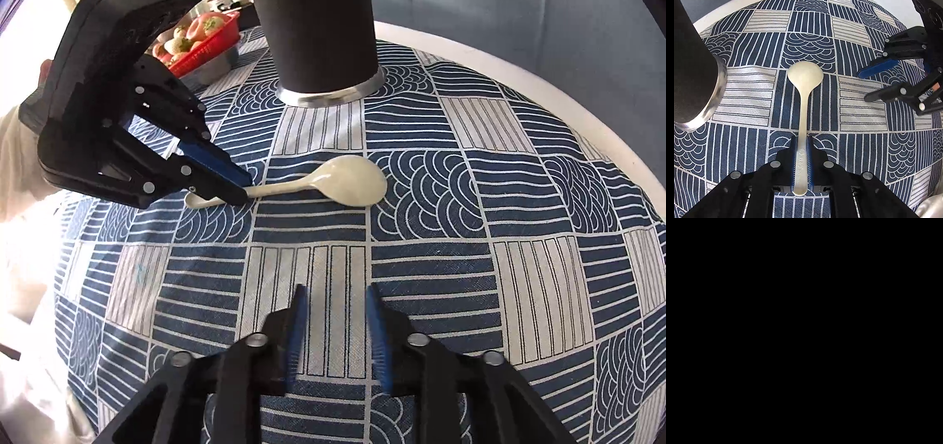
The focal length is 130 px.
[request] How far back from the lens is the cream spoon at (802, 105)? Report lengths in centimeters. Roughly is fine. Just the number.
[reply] 13
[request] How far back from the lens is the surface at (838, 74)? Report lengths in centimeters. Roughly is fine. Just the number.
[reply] 16
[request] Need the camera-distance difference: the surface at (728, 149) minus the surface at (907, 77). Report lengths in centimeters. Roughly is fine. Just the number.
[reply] -8
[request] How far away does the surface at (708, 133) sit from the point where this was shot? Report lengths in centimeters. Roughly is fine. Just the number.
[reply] 11
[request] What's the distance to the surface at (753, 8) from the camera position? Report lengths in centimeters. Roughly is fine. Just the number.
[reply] 18
